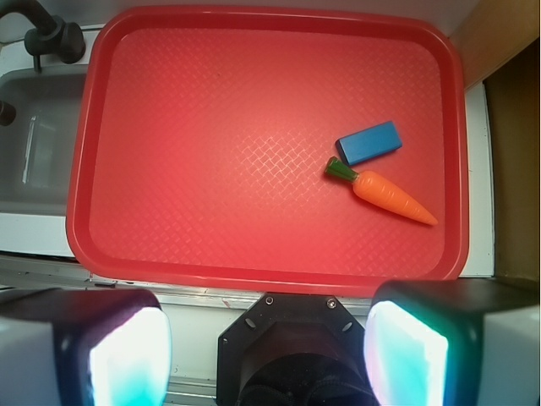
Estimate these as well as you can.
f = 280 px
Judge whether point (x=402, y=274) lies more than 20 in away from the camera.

no

